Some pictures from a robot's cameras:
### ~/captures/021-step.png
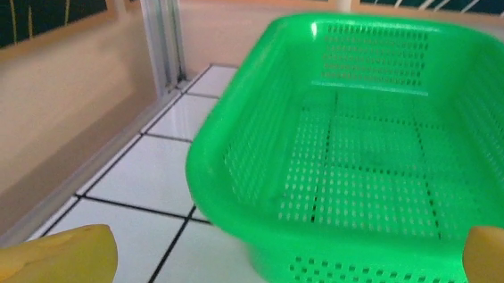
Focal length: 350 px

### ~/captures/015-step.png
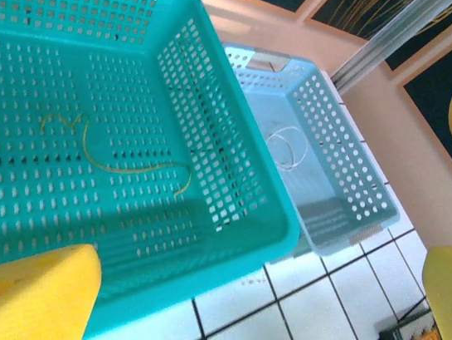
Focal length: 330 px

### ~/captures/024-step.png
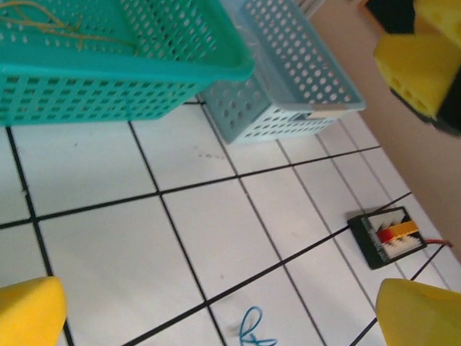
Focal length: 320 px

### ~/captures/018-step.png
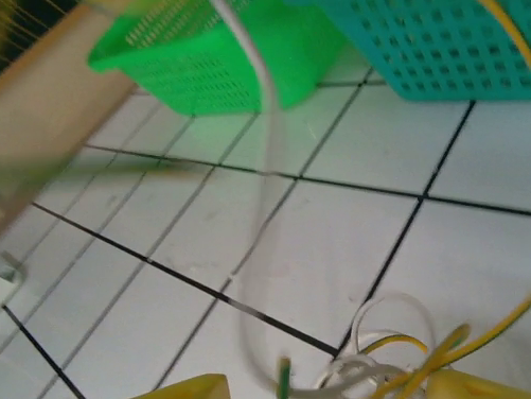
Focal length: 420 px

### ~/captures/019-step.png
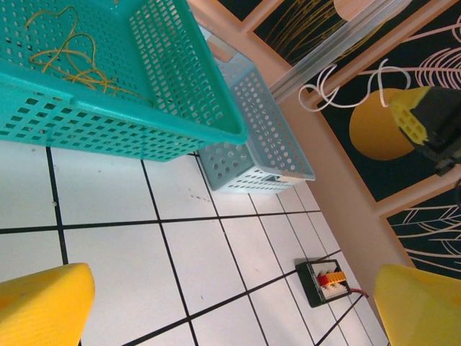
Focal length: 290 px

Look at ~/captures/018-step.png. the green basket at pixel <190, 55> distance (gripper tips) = 0.274 m
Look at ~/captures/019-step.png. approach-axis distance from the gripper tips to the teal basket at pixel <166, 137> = 0.189 m
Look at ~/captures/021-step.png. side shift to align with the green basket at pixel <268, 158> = 0.017 m to the left
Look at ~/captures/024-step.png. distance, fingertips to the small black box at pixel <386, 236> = 0.384 m
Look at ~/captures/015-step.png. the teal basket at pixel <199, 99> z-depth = 0.387 m
